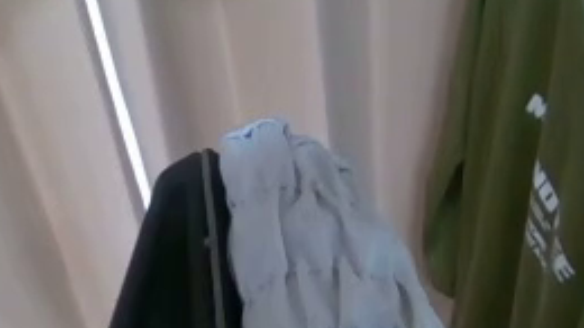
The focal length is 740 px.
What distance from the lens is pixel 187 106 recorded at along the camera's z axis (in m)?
0.678

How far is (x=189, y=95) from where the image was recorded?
669mm

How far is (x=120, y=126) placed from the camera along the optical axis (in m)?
0.675

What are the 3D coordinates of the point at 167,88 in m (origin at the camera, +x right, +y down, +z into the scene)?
(-0.114, -0.069, 0.660)

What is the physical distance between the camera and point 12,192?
69.6cm

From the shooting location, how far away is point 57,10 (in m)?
0.586

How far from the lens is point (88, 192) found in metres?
0.716

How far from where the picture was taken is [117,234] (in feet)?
2.519

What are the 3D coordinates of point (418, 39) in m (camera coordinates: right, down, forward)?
(0.114, -0.115, 0.711)

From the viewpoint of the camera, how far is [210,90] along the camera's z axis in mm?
673

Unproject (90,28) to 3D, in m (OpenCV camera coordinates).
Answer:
(-0.170, -0.115, 0.605)

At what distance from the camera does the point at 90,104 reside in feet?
2.138
